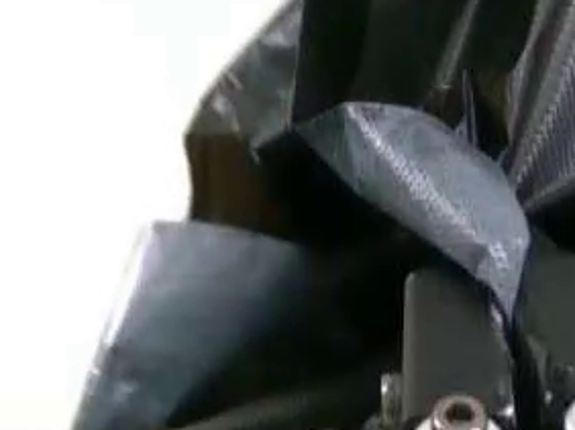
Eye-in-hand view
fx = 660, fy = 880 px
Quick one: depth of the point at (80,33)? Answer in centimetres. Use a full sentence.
Along the camera's viewing axis, the point at (80,33) is 45.3 cm out.

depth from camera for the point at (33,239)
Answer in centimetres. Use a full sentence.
The z-distance from the camera to the point at (33,239) is 49.9 cm.

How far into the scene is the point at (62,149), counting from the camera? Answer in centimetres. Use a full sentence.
The camera's distance to the point at (62,149) comes out to 47.4 cm.

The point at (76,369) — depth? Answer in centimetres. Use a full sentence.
The distance from the camera to the point at (76,369) is 50.0 cm.

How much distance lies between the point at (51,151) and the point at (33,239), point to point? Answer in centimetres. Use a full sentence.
A straight line from the point at (51,151) to the point at (33,239) would be 5.2 cm long.

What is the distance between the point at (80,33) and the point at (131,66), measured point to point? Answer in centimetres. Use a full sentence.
The real-world distance between the point at (80,33) and the point at (131,66) is approximately 4.0 cm.

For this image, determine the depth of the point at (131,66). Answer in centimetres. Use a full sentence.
Measured from the camera, the point at (131,66) is 43.8 cm away.

